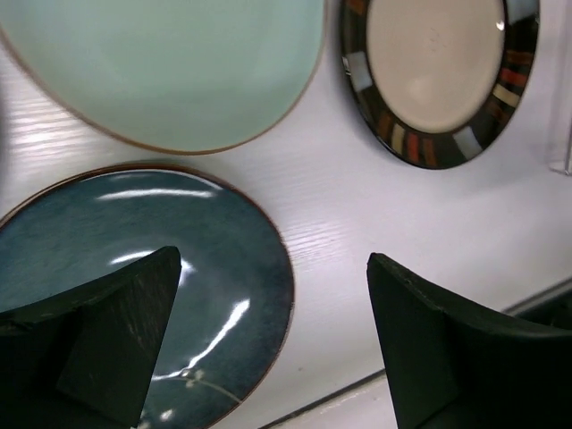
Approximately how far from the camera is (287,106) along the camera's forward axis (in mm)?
243

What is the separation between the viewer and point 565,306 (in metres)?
0.492

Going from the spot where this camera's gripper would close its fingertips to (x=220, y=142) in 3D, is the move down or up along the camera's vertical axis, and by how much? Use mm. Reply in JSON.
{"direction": "up", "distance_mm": 66}

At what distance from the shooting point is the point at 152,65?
0.216 meters

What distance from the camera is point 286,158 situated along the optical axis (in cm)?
27.7

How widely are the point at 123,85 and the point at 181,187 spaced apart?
7.0cm

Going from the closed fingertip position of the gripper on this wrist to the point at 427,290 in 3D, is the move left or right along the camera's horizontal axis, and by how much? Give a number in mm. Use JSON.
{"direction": "right", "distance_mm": 46}

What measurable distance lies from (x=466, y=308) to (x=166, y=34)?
223mm

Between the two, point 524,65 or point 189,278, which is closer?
point 189,278

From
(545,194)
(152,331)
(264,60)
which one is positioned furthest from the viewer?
(545,194)

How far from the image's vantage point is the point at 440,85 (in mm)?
321

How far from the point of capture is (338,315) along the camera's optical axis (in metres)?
0.335

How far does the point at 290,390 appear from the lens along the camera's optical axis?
0.331 metres

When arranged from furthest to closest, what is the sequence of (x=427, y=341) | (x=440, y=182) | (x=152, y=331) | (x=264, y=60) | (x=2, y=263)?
(x=440, y=182) > (x=264, y=60) > (x=2, y=263) > (x=152, y=331) > (x=427, y=341)

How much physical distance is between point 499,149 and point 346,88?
0.210 metres

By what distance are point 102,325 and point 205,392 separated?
0.217 m

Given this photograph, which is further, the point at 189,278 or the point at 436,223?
the point at 436,223

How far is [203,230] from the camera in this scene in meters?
0.250

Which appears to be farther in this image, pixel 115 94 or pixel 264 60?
pixel 264 60

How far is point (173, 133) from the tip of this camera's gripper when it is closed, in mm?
119

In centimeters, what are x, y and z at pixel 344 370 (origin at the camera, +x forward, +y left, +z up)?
(35.5, -5.9, -15.5)

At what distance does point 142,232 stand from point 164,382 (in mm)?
119

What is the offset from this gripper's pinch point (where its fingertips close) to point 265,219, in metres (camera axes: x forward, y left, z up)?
(0.103, 0.008, 0.015)

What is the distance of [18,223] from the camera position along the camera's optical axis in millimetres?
191

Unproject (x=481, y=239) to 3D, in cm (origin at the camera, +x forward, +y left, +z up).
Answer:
(40.2, -22.5, -2.6)

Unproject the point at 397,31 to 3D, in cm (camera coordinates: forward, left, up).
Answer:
(29.1, -9.3, 15.6)
